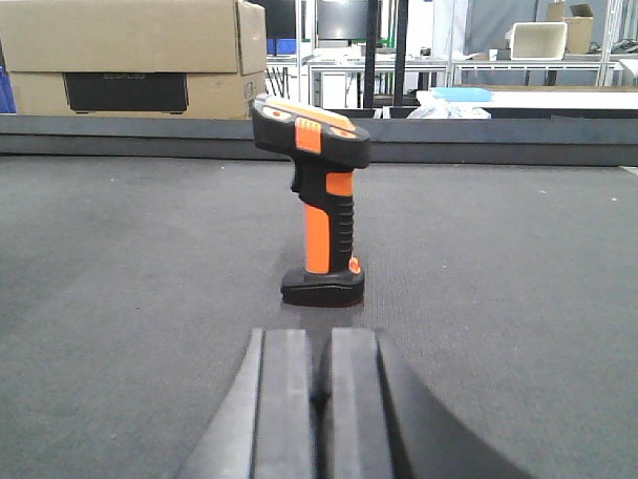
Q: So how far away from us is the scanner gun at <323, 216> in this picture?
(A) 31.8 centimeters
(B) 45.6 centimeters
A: (B)
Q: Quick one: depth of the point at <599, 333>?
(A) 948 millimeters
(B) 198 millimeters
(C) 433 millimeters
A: (C)
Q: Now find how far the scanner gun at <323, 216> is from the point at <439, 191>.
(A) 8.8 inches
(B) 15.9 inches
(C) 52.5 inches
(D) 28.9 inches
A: (B)
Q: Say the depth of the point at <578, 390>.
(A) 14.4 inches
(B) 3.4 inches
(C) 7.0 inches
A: (A)
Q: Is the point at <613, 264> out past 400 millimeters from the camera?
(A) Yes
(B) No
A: (A)
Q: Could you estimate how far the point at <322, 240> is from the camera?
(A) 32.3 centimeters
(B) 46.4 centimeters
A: (B)
